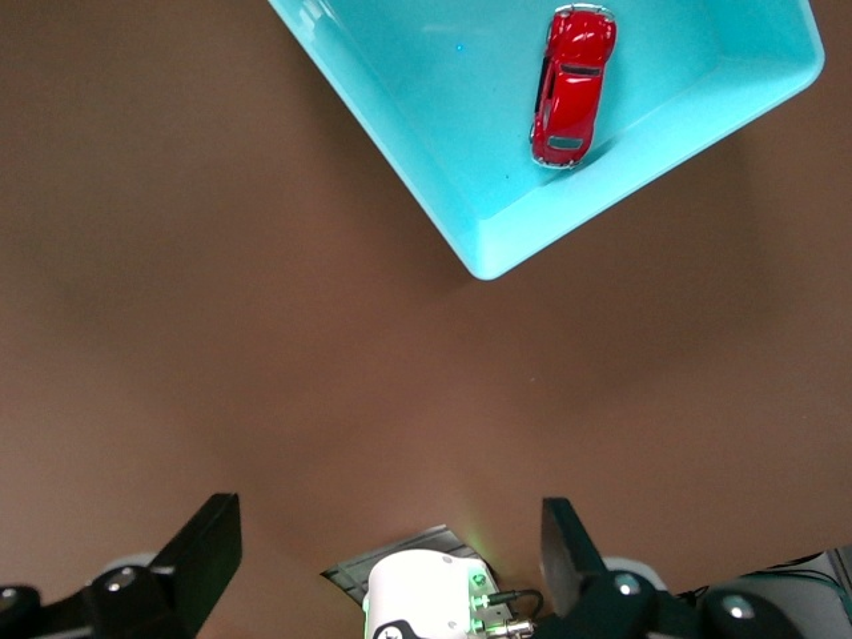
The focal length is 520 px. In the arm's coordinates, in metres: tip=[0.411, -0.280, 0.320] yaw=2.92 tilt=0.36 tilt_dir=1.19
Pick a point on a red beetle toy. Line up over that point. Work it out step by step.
Red beetle toy: at (581, 33)
Where the gripper would land: (434, 223)
Offset right in the image ≈ 0.104 m
Offset up in the image ≈ 0.145 m
Image right, in the arm's axes = (cos(yaw), sin(yaw)) = (cos(2.92), sin(2.92)) = (-0.976, 0.220)
Image up, in the arm's axes = (-sin(yaw), cos(yaw)) = (-0.220, -0.976)
Move = offset right × image right + offset up × image up = 0.104 × (-0.976, 0.220) + 0.145 × (-0.220, -0.976) = (-0.133, -0.119) m
Target = tip + move = (0.411, -0.280) + (-0.133, -0.119) = (0.278, -0.399) m
Length of the move = √((-0.133)² + (-0.119)²) = 0.178 m
Lined up before the move (within 0.02 m)? 0.178 ≥ 0.02, so no
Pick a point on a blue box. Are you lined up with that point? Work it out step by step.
Blue box: at (435, 76)
Where the gripper would land: (434, 223)
Offset right in the image ≈ 0.001 m
Offset up in the image ≈ 0.117 m
Image right, in the arm's axes = (cos(yaw), sin(yaw)) = (cos(2.92), sin(2.92)) = (-0.976, 0.220)
Image up, in the arm's axes = (-sin(yaw), cos(yaw)) = (-0.220, -0.976)
Move = offset right × image right + offset up × image up = 0.001 × (-0.976, 0.220) + 0.117 × (-0.220, -0.976) = (-0.027, -0.114) m
Target = tip + move = (0.411, -0.280) + (-0.027, -0.114) = (0.384, -0.394) m
Length of the move = √((-0.027)² + (-0.114)²) = 0.117 m
Lined up (within 0.02 m)? 0.117 ≥ 0.02, so no
